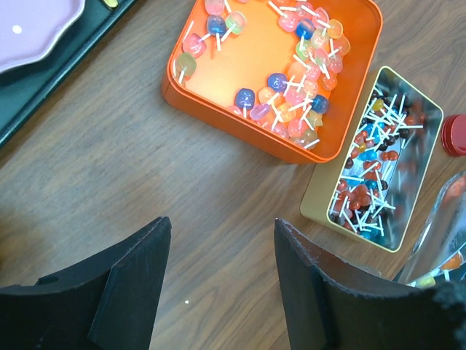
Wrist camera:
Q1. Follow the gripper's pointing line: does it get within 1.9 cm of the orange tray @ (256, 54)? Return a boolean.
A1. false

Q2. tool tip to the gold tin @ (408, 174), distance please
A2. around 33.6 cm

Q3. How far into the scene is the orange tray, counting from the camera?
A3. around 31.3 cm

